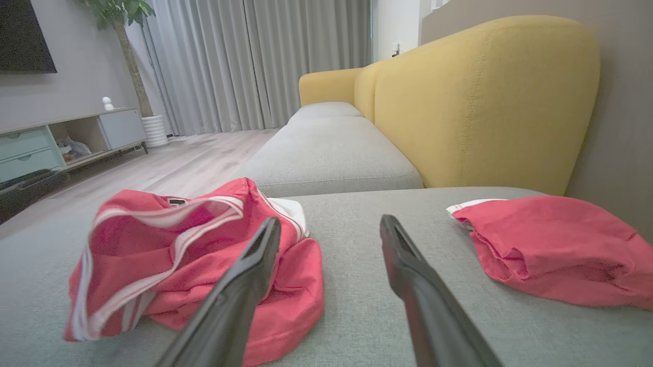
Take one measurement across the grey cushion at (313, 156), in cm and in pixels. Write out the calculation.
Physical size ≈ 49.6 cm
Edge pixels: (248, 161), (399, 151)
Apparent size = sqrt((399 - 248)^2 + (161 - 151)^2) = 151 px
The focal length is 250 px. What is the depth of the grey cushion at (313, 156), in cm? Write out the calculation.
Distance = focal length * physical size / apparent size = 250 * 49.6 / 151 = 82.1 cm
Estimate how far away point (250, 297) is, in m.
0.076
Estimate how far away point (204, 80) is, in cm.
342.0
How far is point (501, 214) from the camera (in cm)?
27.6
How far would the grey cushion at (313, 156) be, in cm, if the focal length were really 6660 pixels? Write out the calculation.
Distance = focal length * physical size / apparent size = 6660 * 49.6 / 151 = 2187.7 cm
